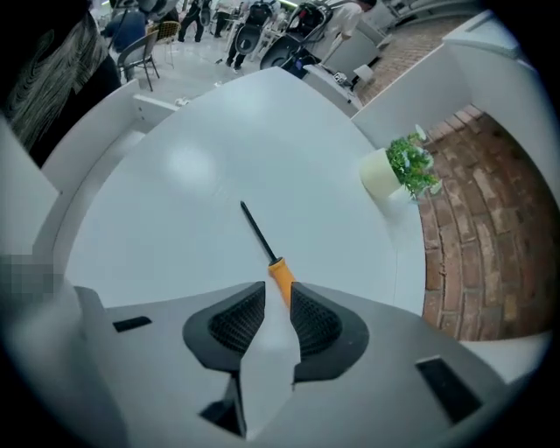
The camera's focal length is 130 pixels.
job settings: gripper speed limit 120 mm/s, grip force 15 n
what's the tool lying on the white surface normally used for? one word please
screwdriving
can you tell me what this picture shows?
a gripper's view of a screwdriver with an orange handle on a white surface, with a potted plant to the right by a brick-patterned area and people and chairs in the background.
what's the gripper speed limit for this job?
the gripper speed limit is 120 mm/s.
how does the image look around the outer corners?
dark, with fisheye distortion
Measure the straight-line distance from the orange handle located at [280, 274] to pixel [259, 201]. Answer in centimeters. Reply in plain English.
Going straight from the orange handle located at [280, 274] to pixel [259, 201] covers 8.6 centimetres.
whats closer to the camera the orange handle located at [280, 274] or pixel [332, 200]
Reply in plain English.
Between the orange handle located at [280, 274] and pixel [332, 200], the one that comes first in depth is the orange handle located at [280, 274].
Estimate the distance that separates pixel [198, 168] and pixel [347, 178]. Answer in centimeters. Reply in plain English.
A string stretched from pixel [198, 168] to pixel [347, 178] would measure 28.1 centimetres.
